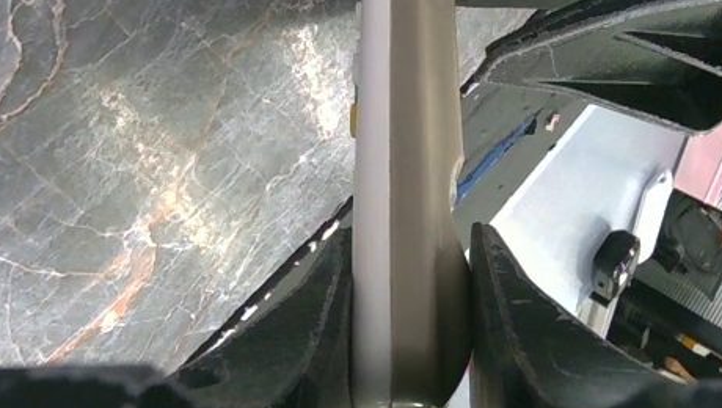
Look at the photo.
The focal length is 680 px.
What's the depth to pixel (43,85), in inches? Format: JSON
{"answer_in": 5.5}

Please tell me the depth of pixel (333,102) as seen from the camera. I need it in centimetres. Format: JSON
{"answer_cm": 21.7}

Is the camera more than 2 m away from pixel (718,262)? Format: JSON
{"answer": true}

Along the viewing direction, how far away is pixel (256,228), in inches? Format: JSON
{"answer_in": 8.7}

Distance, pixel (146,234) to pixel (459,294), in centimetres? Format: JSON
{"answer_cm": 10.0}

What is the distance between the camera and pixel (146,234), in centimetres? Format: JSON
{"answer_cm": 18.6}

